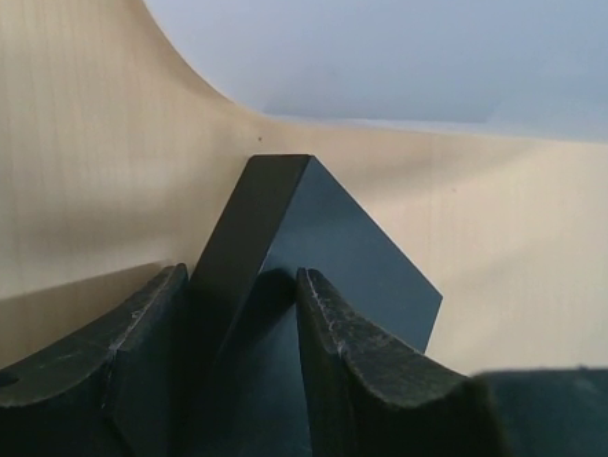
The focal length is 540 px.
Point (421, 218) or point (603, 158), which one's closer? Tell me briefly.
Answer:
Depth-wise, of point (603, 158) and point (421, 218), the nearer is point (421, 218).
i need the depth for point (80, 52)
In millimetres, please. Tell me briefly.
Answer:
The depth of point (80, 52) is 124 millimeters.
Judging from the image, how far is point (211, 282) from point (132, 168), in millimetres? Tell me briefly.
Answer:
The straight-line distance between point (211, 282) and point (132, 168) is 37 millimeters.
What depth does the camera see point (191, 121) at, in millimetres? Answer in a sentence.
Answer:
The distance between the camera and point (191, 121) comes out to 150 millimeters.
